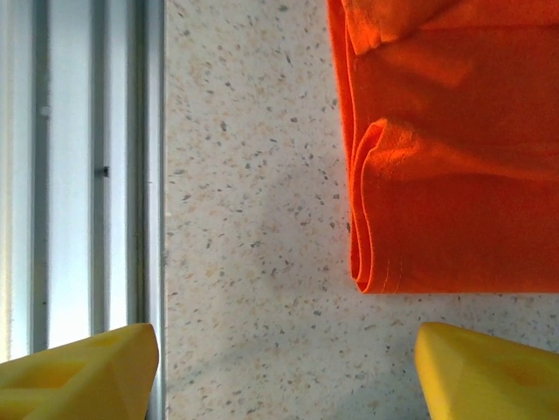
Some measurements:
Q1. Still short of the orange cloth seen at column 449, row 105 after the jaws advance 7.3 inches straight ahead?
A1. No

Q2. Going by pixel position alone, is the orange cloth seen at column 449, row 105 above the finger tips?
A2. Yes

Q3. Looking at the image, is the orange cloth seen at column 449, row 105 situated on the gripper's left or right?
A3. right

